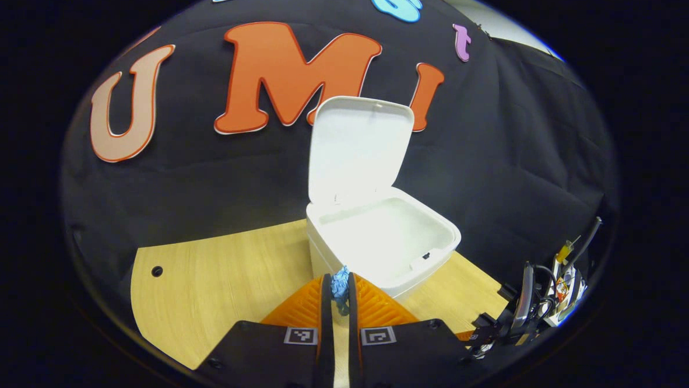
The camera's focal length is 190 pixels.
farther object (the spot at x=439, y=301 | the small blue crumpled paper at x=341, y=282)	the spot at x=439, y=301
the spot at x=217, y=112 vs the spot at x=378, y=297 nearer	the spot at x=378, y=297
depth at the spot at x=338, y=108	0.22 m
range the small blue crumpled paper at x=341, y=282 to the spot at x=439, y=301	0.45 m
